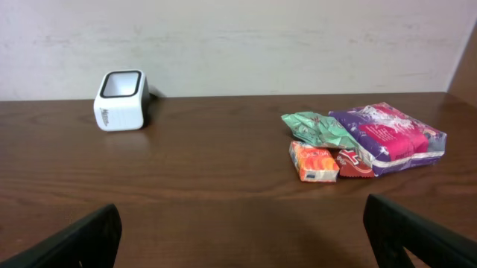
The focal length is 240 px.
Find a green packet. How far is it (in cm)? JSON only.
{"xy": [317, 129], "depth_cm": 37.9}
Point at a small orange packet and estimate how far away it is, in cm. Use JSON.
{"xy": [311, 158], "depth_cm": 34.6}
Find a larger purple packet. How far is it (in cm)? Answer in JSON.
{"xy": [401, 144], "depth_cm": 33.3}
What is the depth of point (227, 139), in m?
0.45
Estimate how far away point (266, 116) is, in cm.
52.1
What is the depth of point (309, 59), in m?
0.57
